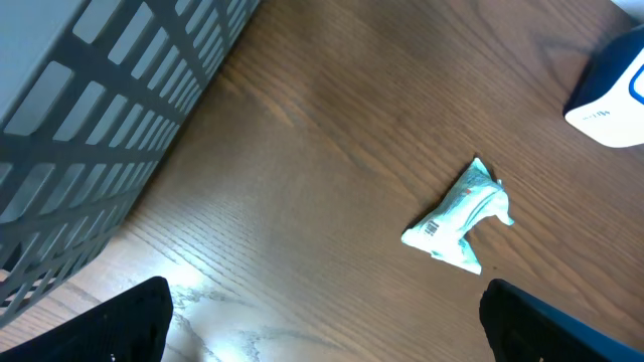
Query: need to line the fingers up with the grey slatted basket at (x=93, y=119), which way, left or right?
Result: That's left.
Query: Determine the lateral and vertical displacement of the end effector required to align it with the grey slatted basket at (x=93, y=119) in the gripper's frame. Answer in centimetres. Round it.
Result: It's 10 cm left and 3 cm up.
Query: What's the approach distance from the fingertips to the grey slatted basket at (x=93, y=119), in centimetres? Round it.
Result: 7 cm more.
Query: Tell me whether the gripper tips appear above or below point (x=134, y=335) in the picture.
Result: The gripper tips appear above point (x=134, y=335) in the picture.
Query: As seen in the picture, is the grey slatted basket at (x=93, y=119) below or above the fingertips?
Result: In the picture, the grey slatted basket at (x=93, y=119) is above the fingertips.
